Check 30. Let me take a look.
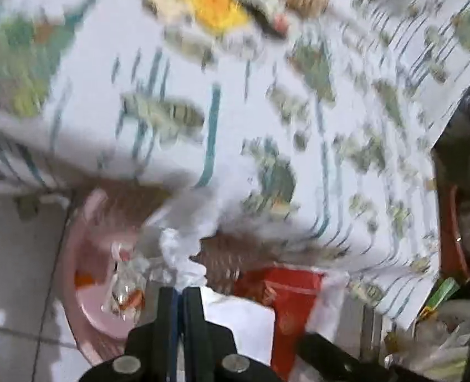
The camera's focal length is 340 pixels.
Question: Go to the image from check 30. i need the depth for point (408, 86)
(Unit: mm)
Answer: Roughly 459 millimetres.

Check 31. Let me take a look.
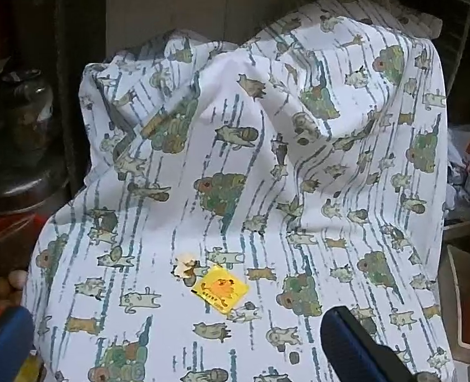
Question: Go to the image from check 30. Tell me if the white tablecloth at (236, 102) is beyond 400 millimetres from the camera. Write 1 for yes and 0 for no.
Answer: 0

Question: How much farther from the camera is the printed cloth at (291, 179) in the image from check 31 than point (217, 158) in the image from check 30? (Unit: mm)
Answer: 288 millimetres.

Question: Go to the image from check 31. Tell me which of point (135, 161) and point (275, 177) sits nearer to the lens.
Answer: Point (135, 161).

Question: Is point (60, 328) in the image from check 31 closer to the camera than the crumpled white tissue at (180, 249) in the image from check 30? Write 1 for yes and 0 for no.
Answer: 0

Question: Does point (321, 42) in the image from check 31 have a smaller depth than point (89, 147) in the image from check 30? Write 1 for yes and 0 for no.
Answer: 0

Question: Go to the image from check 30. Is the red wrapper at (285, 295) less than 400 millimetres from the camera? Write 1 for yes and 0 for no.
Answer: 1

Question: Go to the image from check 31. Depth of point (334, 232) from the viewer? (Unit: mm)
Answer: Roughly 565 millimetres.

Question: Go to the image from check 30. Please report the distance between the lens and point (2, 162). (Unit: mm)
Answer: Roughly 212 millimetres.

